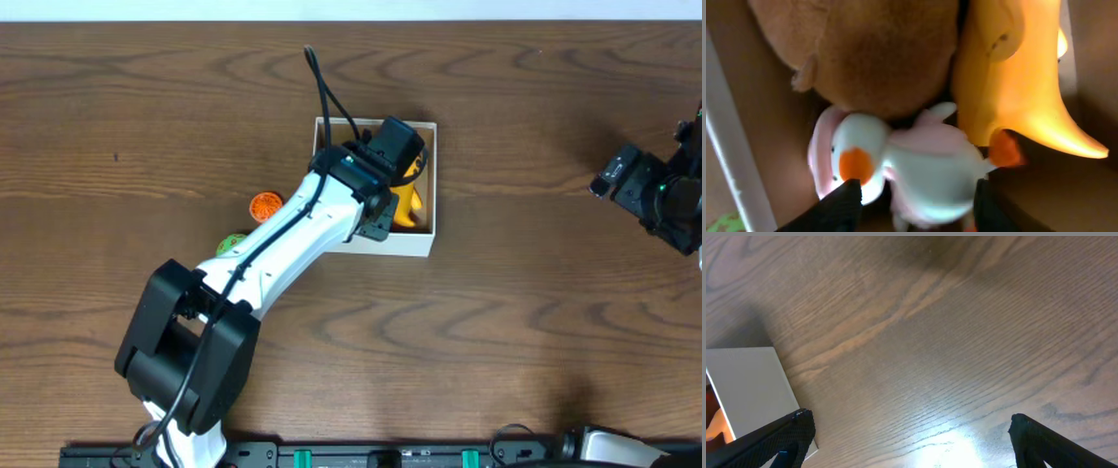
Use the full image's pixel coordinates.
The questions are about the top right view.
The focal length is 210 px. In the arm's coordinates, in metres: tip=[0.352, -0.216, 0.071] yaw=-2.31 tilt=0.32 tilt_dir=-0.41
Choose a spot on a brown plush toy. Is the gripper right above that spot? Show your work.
Brown plush toy: pixel (874, 52)
Where the gripper would land: (911, 187)
Offset right in the picture ≈ -0.016 m
Offset up in the picture ≈ 0.060 m
Picture right, in the arm's axes = (cos(yaw), sin(yaw)) = (cos(-2.31), sin(-2.31)) = (-0.674, -0.739)
Picture up, in the arm's axes = (-sin(yaw), cos(yaw)) = (0.739, -0.674)
Move = offset right × picture right + offset up × picture up = -0.016 × (-0.674, -0.739) + 0.060 × (0.739, -0.674) = (0.055, -0.029) m
Target = tip + move = (0.352, -0.216) + (0.055, -0.029) = (0.407, -0.245) m
Length of the move = √(0.055² + (-0.029)²) = 0.062 m
Lined up (within 0.02 m)? 0.062 ≥ 0.02, so no
